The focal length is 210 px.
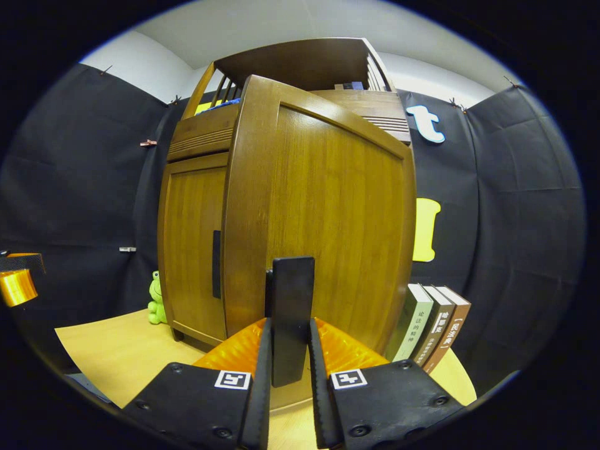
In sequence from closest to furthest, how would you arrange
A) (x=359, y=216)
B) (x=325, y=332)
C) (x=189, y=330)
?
(x=325, y=332)
(x=359, y=216)
(x=189, y=330)

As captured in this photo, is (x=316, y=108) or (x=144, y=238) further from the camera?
(x=144, y=238)

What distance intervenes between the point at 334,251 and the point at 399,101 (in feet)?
1.178

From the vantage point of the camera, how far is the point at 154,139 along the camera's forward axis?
2.929 feet

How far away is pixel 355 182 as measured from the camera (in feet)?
0.624

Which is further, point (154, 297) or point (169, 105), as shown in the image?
point (169, 105)

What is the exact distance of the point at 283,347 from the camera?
4.41 inches

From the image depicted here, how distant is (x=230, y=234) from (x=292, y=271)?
0.048 meters

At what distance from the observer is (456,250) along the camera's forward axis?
2.411 ft

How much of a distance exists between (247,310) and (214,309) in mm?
324

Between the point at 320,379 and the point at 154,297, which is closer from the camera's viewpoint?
the point at 320,379

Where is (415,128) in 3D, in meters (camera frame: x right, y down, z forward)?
(0.580, -0.544, 0.764)

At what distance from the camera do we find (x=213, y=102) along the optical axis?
1.890 feet

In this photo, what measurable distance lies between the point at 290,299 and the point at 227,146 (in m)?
0.380

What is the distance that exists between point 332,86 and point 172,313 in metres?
1.099

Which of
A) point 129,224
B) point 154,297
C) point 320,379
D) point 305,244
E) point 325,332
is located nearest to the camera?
point 320,379

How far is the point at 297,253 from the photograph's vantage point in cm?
15.6

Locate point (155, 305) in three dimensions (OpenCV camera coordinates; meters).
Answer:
(-0.508, 0.326, 0.519)

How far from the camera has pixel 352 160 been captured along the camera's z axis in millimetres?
187

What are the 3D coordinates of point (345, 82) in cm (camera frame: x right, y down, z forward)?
(18.4, -61.1, 55.6)

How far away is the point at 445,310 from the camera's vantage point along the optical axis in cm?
30.9

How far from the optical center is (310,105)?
0.157 metres

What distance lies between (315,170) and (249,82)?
0.105 m
